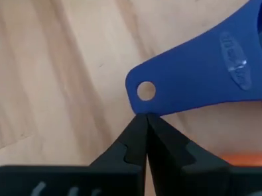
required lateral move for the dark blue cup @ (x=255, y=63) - right
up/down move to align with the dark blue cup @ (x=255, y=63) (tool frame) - up by 3.4 centimeters
